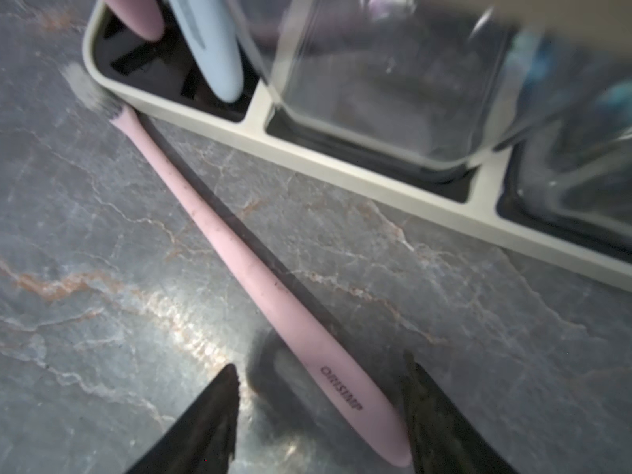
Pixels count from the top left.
How much distance separates the camera from point (488, 177)? I need it in inches.
3.1 inches
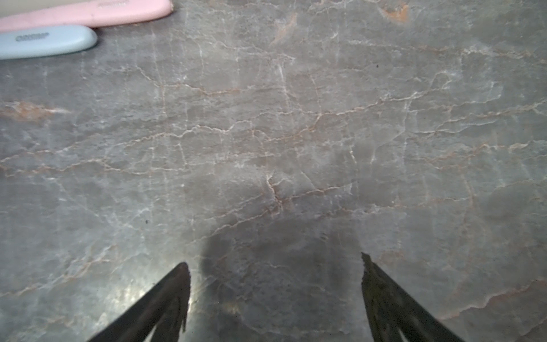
How much distance separates the camera from point (268, 296)? I need it in inches.
4.2 inches
